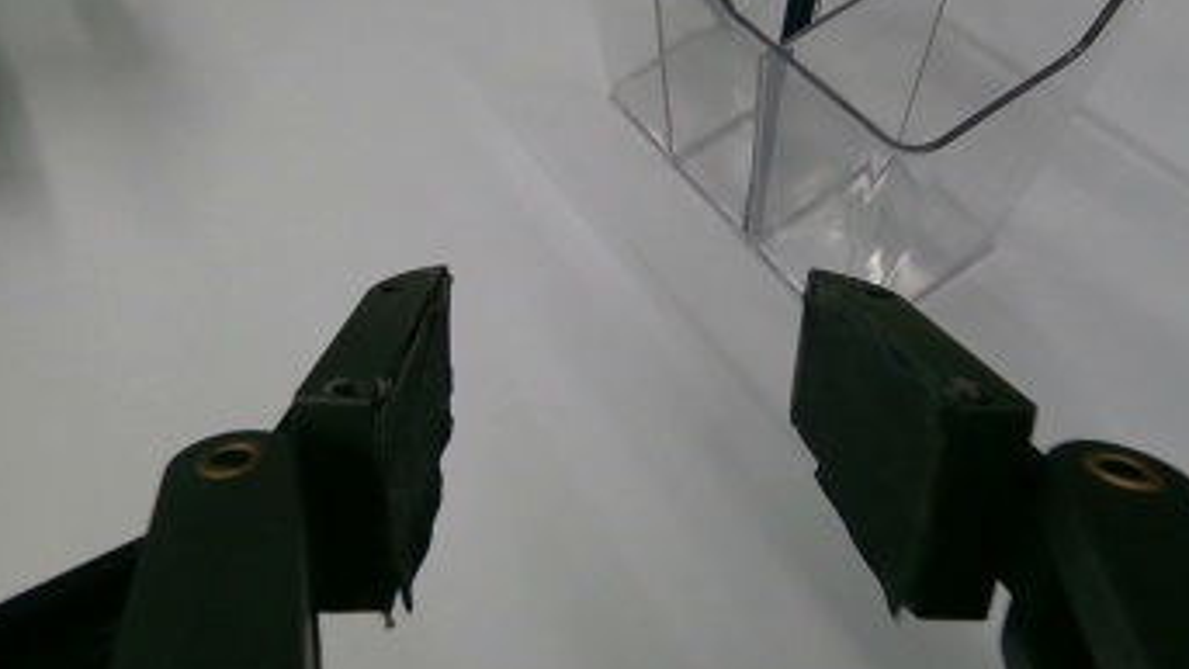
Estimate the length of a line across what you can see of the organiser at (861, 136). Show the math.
True size ≈ 13.6 cm
Opposite edges: (608, 74), (1093, 74)
Size in pixels = 1093 - 608 = 485 px
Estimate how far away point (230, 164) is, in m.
0.292
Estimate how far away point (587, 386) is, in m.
0.220
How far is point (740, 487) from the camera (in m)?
0.198
